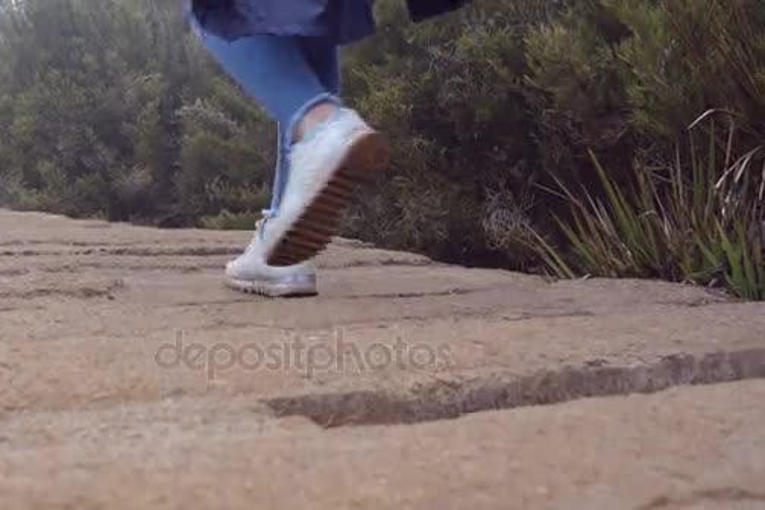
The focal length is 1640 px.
Operator: How wide is the white sneaker at pixel (322, 187), for grasping purposes?
1: 0.10 m
2: 0.05 m
3: 0.20 m
4: 0.02 m
Robot: 1: 0.10 m
Operator: Estimate the distance that separates the sneaker sole at pixel (331, 202) and the white sneaker at pixel (322, 187).
1: 0.02 m
2: 0.03 m
Robot: 2: 0.03 m
Operator: wondering how long the white sneaker at pixel (322, 187) is
1: 0.16 m
2: 0.24 m
Robot: 2: 0.24 m
Operator: Give me the depth of the sneaker sole at pixel (331, 202).
1: 0.72 m
2: 2.33 m
3: 1.29 m
Robot: 2: 2.33 m
